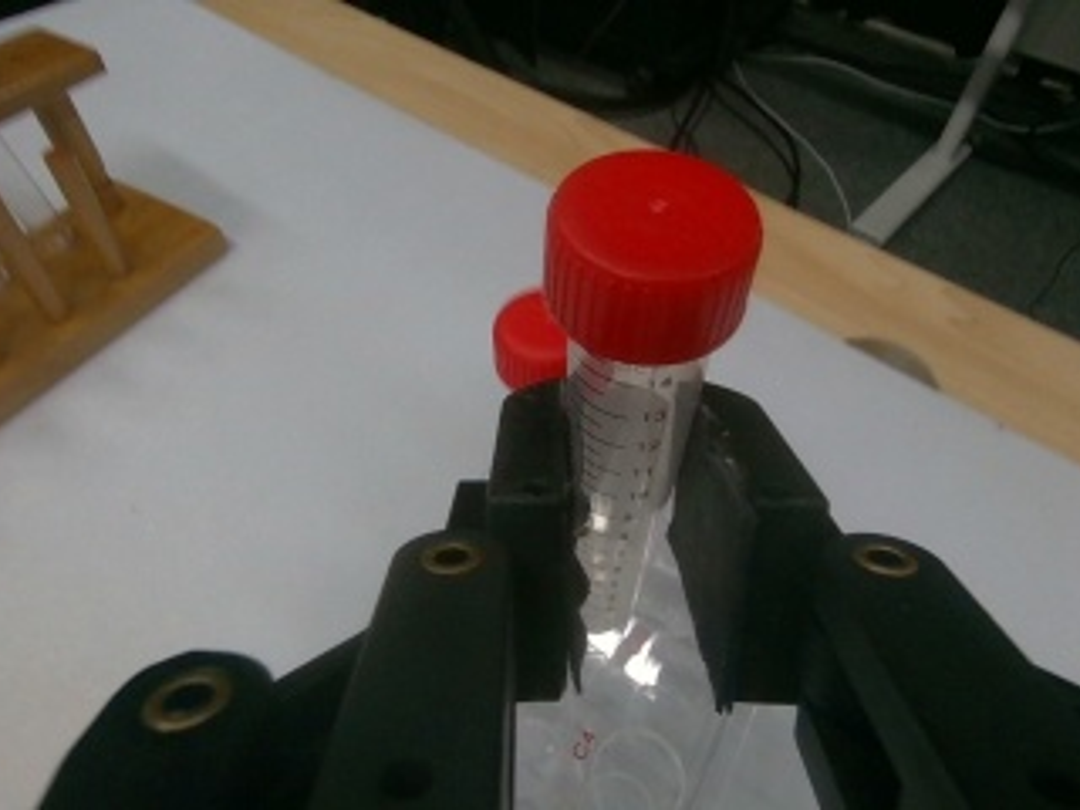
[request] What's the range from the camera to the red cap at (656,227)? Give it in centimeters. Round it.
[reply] Approx. 6 cm.
